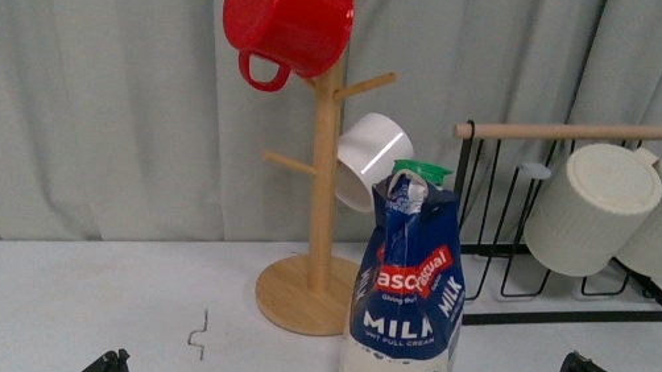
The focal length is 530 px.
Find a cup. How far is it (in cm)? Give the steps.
Pixel: (288, 13)
Edges: (223, 7), (343, 48)
Size in the image = sqrt((343 - 223)**2 + (48 - 7)**2) = 127 px
Physical size ~ 9.0 cm
Distance from the camera = focal length * physical size / size in the image = 530 * 9.0 / 127 = 37.6 cm
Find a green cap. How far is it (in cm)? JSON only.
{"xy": [431, 172], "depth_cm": 30.1}
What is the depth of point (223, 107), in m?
0.505
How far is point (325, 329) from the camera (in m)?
0.482
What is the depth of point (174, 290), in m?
0.545
